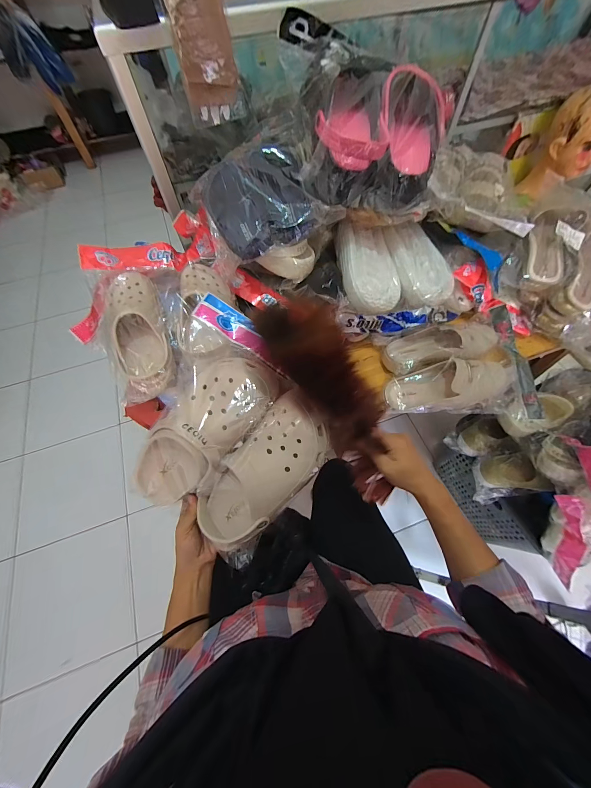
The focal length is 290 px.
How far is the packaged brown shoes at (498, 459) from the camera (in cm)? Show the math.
Edges: (464, 417), (525, 494)
Real size ≈ 26.1 cm
Apparent size = √((525 − 464)² + (494 − 417)²) = 98 px
Depth = focal length × real size / apparent size = 290 × 26.1 / 98 = 77.2 cm
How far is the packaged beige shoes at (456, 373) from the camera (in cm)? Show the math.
Edges: (385, 367), (515, 367)
Real size ≈ 26.3 cm
Apparent size = 515 − 385 = 130 px
Depth = focal length × real size / apparent size = 290 × 26.3 / 130 = 58.7 cm
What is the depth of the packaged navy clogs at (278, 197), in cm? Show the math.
Edges: (227, 155), (298, 242)
Real size ≈ 20.2 cm
Apparent size = √((298 − 227)² + (242 − 155)²) = 112 px
Depth = focal length × real size / apparent size = 290 × 20.2 / 112 = 52.3 cm
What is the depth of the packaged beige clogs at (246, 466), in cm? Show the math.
Edges: (261, 363), (158, 504)
Real size ≈ 23.0 cm
Apparent size = √((261 − 158)² + (504 − 363)²) = 175 px
Depth = focal length × real size / apparent size = 290 × 23.0 / 175 = 38.1 cm
